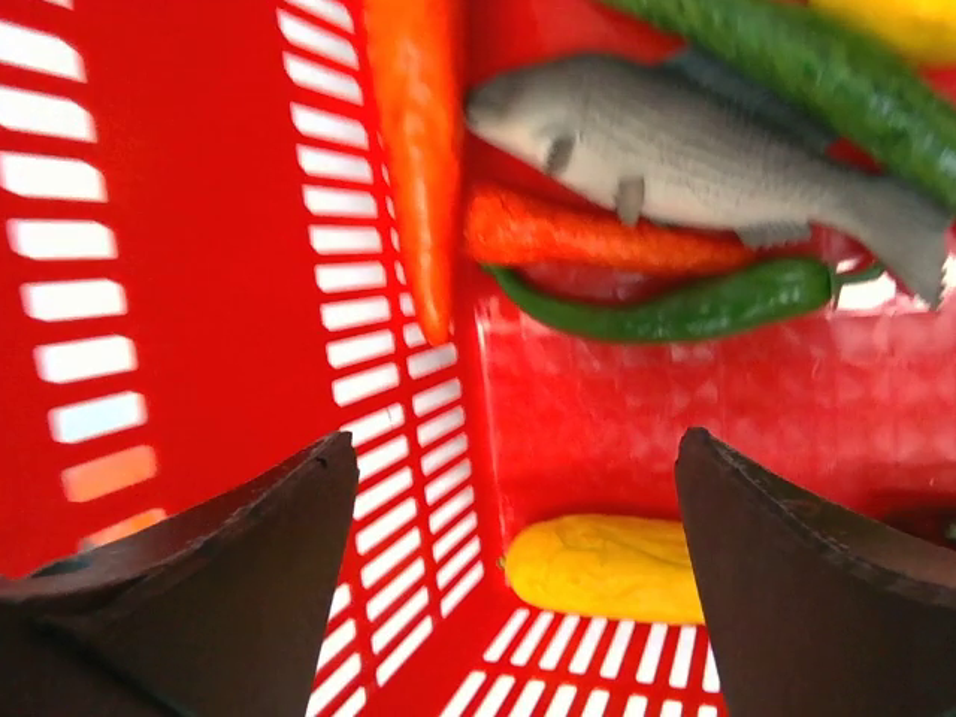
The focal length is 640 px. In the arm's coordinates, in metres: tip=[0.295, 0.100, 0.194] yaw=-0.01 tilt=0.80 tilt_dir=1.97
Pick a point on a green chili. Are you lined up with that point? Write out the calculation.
Green chili: at (678, 306)
Going straight down, the gripper lands at: (646, 348)
Gap right in the picture ≈ 0.018 m
Gap up in the picture ≈ 0.021 m
Picture right, in the arm's axes = (cos(yaw), sin(yaw)) = (cos(-0.01), sin(-0.01)) = (1.000, -0.010)
Picture up, in the arm's axes = (-sin(yaw), cos(yaw)) = (0.010, 1.000)
Move = gap right × picture right + gap up × picture up = 0.018 × (1.000, -0.010) + 0.021 × (0.010, 1.000) = (0.018, 0.021) m
Goal = tip + move = (0.295, 0.100) + (0.018, 0.021) = (0.313, 0.121) m
Distance to move = √(0.018² + 0.021²) = 0.028 m
Lined up (within 0.02 m)? 0.028 ≥ 0.02, so no
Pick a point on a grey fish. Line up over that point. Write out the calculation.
Grey fish: at (695, 150)
Going straight down, the gripper lands at: (646, 348)
Gap right in the picture ≈ 0.024 m
Gap up in the picture ≈ 0.083 m
Picture right, in the arm's axes = (cos(yaw), sin(yaw)) = (cos(-0.01), sin(-0.01)) = (1.000, -0.010)
Picture up, in the arm's axes = (-sin(yaw), cos(yaw)) = (0.010, 1.000)
Move = gap right × picture right + gap up × picture up = 0.024 × (1.000, -0.010) + 0.083 × (0.010, 1.000) = (0.025, 0.083) m
Goal = tip + move = (0.295, 0.100) + (0.025, 0.083) = (0.320, 0.183) m
Distance to move = √(0.025² + 0.083²) = 0.087 m
Lined up already (within 0.02 m)? 0.087 ≥ 0.02, so no
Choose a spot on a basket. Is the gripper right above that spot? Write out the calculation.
Basket: at (157, 179)
Going straight down, the gripper lands at: (646, 348)
Gap right in the picture ≈ -0.109 m
Gap up in the picture ≈ 0.064 m
Picture right, in the arm's axes = (cos(yaw), sin(yaw)) = (cos(-0.01), sin(-0.01)) = (1.000, -0.010)
Picture up, in the arm's axes = (-sin(yaw), cos(yaw)) = (0.010, 1.000)
Move = gap right × picture right + gap up × picture up = -0.109 × (1.000, -0.010) + 0.064 × (0.010, 1.000) = (-0.108, 0.065) m
Goal = tip + move = (0.295, 0.100) + (-0.108, 0.065) = (0.187, 0.165) m
Distance to move = √((-0.108)² + 0.065²) = 0.126 m
Lined up (within 0.02 m)? 0.126 ≥ 0.02, so no
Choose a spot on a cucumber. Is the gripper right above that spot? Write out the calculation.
Cucumber: at (859, 105)
Going straight down, the gripper lands at: (646, 348)
Gap right in the picture ≈ 0.079 m
Gap up in the picture ≈ 0.093 m
Picture right, in the arm's axes = (cos(yaw), sin(yaw)) = (cos(-0.01), sin(-0.01)) = (1.000, -0.010)
Picture up, in the arm's axes = (-sin(yaw), cos(yaw)) = (0.010, 1.000)
Move = gap right × picture right + gap up × picture up = 0.079 × (1.000, -0.010) + 0.093 × (0.010, 1.000) = (0.080, 0.092) m
Goal = tip + move = (0.295, 0.100) + (0.080, 0.092) = (0.375, 0.192) m
Distance to move = √(0.080² + 0.092²) = 0.122 m
Lined up (within 0.02 m)? 0.122 ≥ 0.02, so no
